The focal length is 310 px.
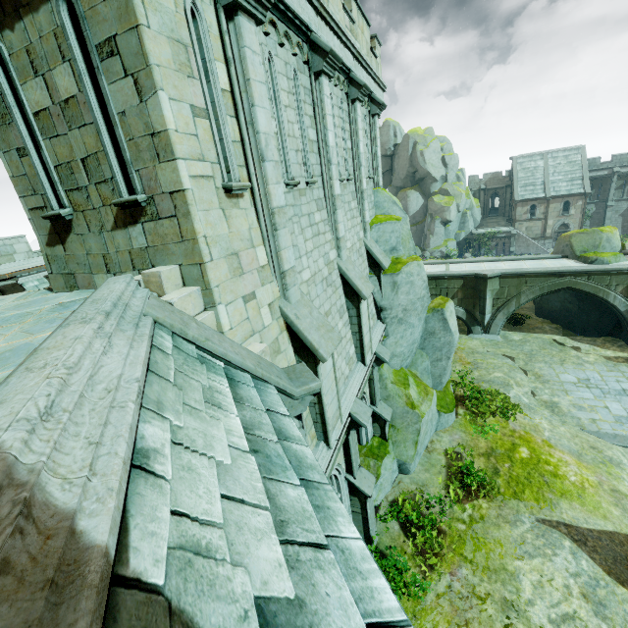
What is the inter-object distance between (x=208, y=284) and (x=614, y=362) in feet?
78.8

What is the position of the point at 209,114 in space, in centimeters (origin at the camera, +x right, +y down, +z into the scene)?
(-142, -271, 425)

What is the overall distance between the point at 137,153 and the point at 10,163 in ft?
8.92

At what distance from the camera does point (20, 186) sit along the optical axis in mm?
5055

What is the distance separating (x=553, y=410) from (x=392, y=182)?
46.9 meters

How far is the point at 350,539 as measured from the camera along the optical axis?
2117mm

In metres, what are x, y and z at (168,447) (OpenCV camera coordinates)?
(-0.80, 0.73, 1.72)

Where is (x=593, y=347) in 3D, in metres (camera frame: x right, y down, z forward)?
(17.85, 2.16, 20.08)

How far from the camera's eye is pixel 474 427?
44.9ft

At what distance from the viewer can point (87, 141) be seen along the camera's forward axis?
13.8 ft

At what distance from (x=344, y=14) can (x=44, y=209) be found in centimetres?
955

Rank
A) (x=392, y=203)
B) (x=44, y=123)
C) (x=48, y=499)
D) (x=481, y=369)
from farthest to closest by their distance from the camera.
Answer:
(x=481, y=369) > (x=392, y=203) > (x=44, y=123) > (x=48, y=499)

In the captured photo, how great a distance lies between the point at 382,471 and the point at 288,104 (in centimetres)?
1175

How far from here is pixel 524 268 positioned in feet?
68.9

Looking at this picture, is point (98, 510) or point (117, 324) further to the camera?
point (117, 324)

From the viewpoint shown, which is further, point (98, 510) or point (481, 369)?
point (481, 369)

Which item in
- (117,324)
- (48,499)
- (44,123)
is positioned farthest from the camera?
(44,123)

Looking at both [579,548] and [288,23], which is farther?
[579,548]

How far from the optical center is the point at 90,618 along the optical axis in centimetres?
84

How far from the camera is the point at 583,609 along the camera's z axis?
834cm

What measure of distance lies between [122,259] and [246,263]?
1.86m

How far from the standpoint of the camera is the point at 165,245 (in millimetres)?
4371

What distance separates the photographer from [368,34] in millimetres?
11609
